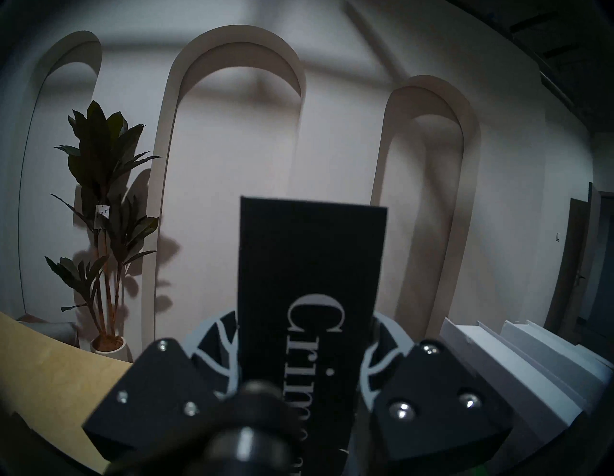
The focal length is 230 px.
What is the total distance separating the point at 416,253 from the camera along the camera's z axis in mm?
1705

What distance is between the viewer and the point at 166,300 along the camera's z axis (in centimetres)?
152.1

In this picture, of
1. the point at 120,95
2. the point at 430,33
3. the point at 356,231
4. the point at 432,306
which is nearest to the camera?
the point at 356,231

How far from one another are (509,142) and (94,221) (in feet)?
9.05

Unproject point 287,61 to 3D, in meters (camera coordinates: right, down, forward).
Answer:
(-0.088, -1.136, 1.400)

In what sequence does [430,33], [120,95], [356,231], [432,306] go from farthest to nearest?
[432,306] → [430,33] → [120,95] → [356,231]

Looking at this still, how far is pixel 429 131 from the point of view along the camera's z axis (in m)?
1.60

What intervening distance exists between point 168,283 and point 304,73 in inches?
62.00

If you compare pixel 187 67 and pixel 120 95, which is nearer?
pixel 120 95

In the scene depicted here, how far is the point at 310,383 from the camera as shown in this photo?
0.09m

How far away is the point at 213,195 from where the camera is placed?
4.826ft

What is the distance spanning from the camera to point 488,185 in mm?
1503

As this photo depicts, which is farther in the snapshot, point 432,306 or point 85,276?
point 432,306

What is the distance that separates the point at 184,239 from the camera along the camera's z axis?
1486 millimetres

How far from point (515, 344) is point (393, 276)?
1.59m

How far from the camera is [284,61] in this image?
1.41 metres

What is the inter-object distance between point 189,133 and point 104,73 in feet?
2.17

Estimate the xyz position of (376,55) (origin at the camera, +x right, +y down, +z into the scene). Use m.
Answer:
(0.470, -1.126, 1.298)

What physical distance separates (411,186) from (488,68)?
115.1 cm

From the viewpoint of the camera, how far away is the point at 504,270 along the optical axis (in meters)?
1.61

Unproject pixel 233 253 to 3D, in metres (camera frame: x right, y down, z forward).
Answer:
(-0.444, 0.112, 1.530)

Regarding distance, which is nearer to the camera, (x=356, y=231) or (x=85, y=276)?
(x=356, y=231)

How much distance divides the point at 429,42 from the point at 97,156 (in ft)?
6.87
